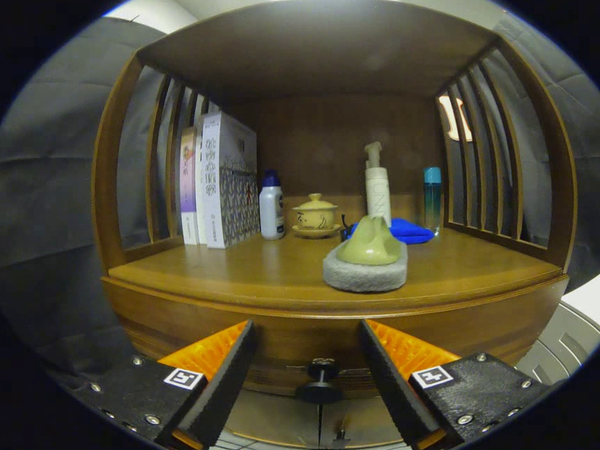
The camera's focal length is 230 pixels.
[request] Along the viewing direction, how far away is the surface at (x=190, y=208)?
A. 36.8 cm
B. 76.2 cm
[reply] A.
[request] Along the viewing direction, how far away is the white pump bottle seen at (x=377, y=188)?
A. 40.5 cm
B. 18.8 cm
C. 87.0 cm
[reply] A.
[request] Along the viewing direction, how far away is the surface at (x=360, y=228)?
A. 20.4 cm
B. 42.6 cm
C. 88.7 cm
[reply] A.
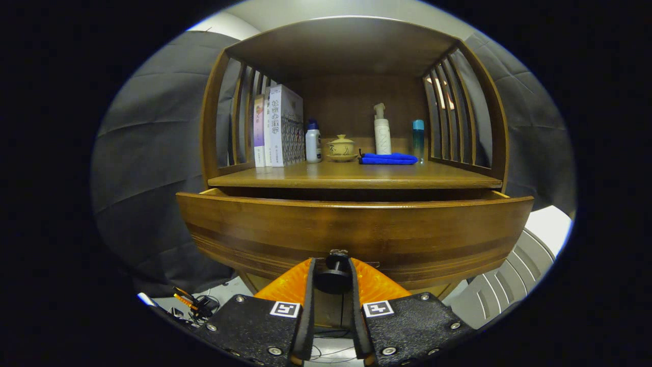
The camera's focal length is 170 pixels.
[request] Along the viewing direction, how far away is the part-open drawer seen at (x=356, y=229)?
A. 14.6 cm
B. 9.9 cm
C. 21.5 cm
D. 6.7 cm
[reply] A.
[request] Along the viewing direction, how far away is the surface at (x=317, y=68)?
A. 63.7 cm
B. 41.2 cm
[reply] B.
[request] Along the viewing direction, how far away is the surface at (x=454, y=107)?
A. 7.8 cm
B. 27.0 cm
C. 14.5 cm
D. 50.3 cm
[reply] B.
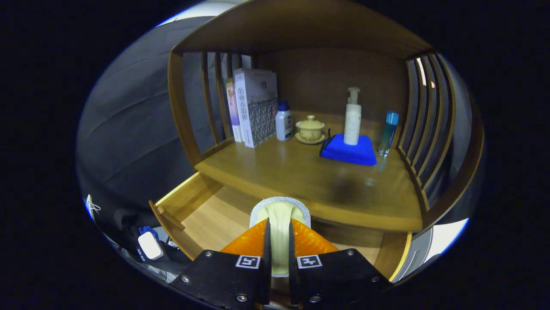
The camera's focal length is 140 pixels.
[request] Along the viewing direction, how far away is the folded blue cloth seen at (x=350, y=150)?
A. 79.3 cm
B. 124.6 cm
C. 50.5 cm
D. 32.2 cm
[reply] D.
[request] Along the viewing direction, how far away is the white pump bottle seen at (x=352, y=118)?
A. 61.5 cm
B. 33.2 cm
C. 113.9 cm
D. 18.0 cm
[reply] B.
[request] Along the viewing direction, how far away is the saucer seen at (x=310, y=142)?
A. 117.9 cm
B. 39.4 cm
C. 68.2 cm
[reply] B.
